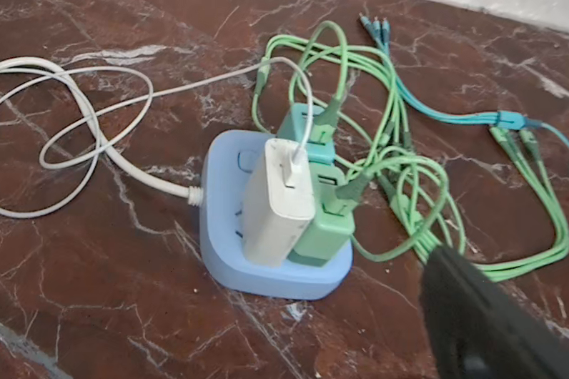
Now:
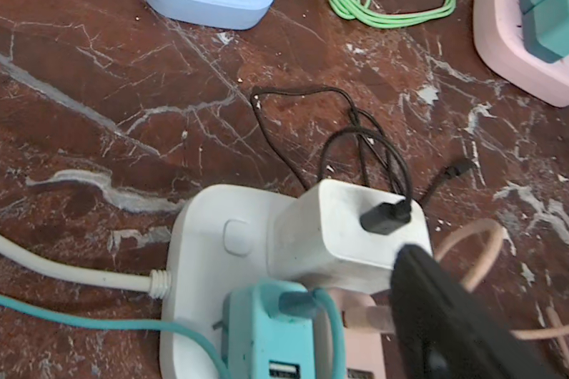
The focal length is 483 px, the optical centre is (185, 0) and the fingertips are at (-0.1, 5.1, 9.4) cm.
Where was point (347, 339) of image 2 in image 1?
out of view
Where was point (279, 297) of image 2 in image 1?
out of view
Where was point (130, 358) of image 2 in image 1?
out of view
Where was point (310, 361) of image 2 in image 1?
out of view
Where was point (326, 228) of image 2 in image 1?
out of view
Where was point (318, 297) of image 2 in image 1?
out of view
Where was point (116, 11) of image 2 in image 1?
[171, 281]
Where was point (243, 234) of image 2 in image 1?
out of view
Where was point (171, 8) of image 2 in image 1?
[233, 280]
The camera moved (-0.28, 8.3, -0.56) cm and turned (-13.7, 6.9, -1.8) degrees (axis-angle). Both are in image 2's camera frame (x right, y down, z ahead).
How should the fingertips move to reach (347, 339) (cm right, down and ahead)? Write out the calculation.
Match in image 1: out of view, so can't triangulate
Depth by eye ~ 19.5 cm
Right of the camera ~ 6.6 cm
Down from the camera ~ 12.8 cm
Offset = (right, down, depth) - fingertips = (6.6, 12.8, 19.5) - (-0.1, 5.1, 9.4) = (6.7, 7.7, 10.1) cm
Between the fingers? no
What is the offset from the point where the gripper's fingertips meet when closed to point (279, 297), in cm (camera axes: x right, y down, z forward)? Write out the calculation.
Match in image 1: out of view, so can't triangulate
Depth by eye ~ 18.2 cm
Right of the camera ~ 3.6 cm
Down from the camera ~ 10.5 cm
Offset = (right, down, depth) - fingertips = (3.6, 10.5, 18.2) - (-0.1, 5.1, 9.4) = (3.7, 5.4, 8.8) cm
Between the fingers? no
